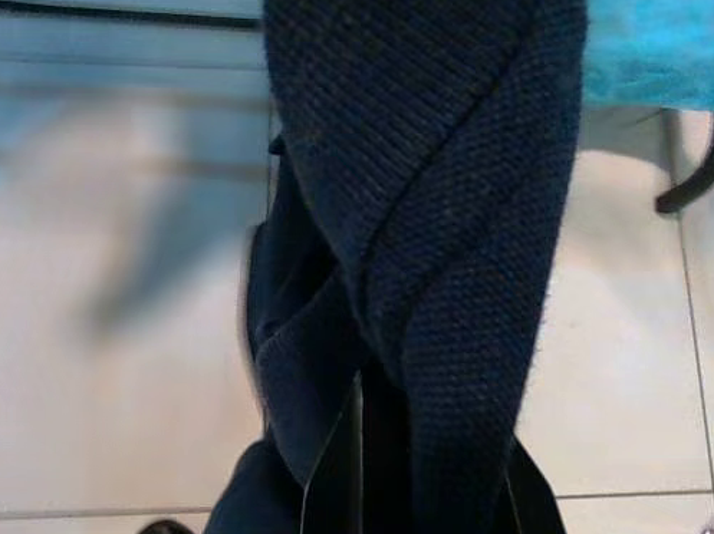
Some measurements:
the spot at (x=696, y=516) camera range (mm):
765
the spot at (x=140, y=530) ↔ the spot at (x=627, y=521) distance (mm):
616
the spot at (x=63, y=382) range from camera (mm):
664
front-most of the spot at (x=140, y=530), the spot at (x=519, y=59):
spot at (x=519, y=59)
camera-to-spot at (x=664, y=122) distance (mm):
876
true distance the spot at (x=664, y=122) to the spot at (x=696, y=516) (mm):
564
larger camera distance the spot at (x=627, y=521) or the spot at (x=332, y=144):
spot at (x=627, y=521)
